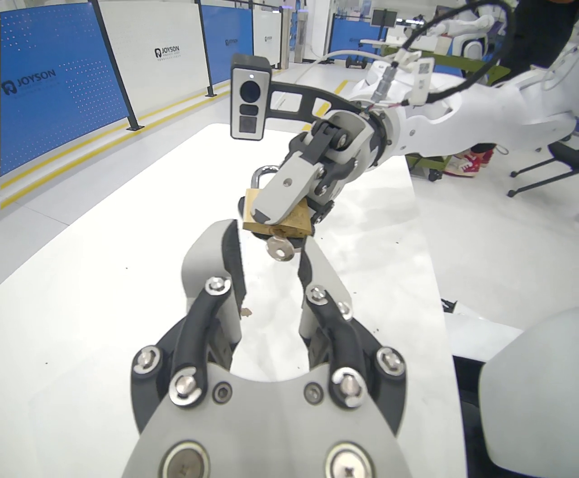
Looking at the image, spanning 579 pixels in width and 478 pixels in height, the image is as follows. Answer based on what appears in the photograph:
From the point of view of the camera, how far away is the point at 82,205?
135.4cm

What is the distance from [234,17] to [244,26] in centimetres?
29.5

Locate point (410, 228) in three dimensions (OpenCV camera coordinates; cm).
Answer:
(24.1, -2.4, 37.7)

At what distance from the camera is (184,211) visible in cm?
39.2

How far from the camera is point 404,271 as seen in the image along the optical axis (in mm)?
314

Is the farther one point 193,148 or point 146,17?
point 146,17

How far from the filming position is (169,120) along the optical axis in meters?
2.405

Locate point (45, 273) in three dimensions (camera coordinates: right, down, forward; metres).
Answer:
(-0.332, 0.046, 0.291)

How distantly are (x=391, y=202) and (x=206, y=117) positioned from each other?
107.52 inches

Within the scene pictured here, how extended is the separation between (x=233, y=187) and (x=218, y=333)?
403mm

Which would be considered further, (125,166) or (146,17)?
(146,17)

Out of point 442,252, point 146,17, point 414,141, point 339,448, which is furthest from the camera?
point 146,17

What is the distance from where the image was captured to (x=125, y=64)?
1.890 m

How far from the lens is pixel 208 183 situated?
1.492ft

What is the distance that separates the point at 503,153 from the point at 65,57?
13.804 ft

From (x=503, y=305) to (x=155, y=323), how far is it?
1.461m

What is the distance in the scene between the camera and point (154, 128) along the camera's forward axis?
87.87 inches

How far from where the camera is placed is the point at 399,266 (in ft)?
1.047

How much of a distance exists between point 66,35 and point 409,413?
2678 mm

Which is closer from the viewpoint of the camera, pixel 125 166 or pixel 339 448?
pixel 339 448

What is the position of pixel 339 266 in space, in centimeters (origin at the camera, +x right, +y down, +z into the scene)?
(9.5, 3.7, 31.7)

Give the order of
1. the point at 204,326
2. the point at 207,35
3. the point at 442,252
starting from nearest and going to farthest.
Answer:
the point at 204,326 < the point at 442,252 < the point at 207,35

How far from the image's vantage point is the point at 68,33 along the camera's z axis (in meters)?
1.385
